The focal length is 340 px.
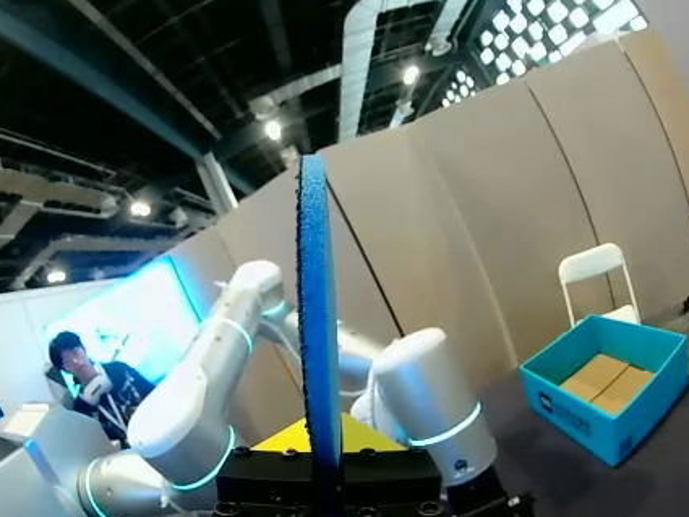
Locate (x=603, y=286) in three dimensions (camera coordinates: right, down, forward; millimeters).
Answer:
(1680, 132, 1739)

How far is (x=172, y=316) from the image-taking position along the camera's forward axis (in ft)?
6.092

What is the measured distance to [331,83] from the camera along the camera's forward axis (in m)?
5.643

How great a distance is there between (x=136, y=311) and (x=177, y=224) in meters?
5.011

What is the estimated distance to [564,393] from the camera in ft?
1.909

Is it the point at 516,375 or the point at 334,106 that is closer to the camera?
the point at 516,375

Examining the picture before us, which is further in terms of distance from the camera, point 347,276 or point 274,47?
point 274,47

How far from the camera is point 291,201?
1.826 m

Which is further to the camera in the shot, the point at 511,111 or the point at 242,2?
the point at 242,2

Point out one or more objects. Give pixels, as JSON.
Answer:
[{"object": "insole", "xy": [313, 425]}]

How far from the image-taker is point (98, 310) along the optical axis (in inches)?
66.56

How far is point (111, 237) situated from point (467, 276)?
19.691ft

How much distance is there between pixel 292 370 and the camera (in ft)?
6.820

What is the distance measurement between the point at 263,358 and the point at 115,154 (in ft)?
15.006

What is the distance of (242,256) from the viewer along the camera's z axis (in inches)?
79.68

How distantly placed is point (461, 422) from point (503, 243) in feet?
5.928

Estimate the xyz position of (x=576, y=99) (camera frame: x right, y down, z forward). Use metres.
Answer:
(1.413, -1.005, 1.570)

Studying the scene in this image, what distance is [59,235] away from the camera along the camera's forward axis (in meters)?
4.369
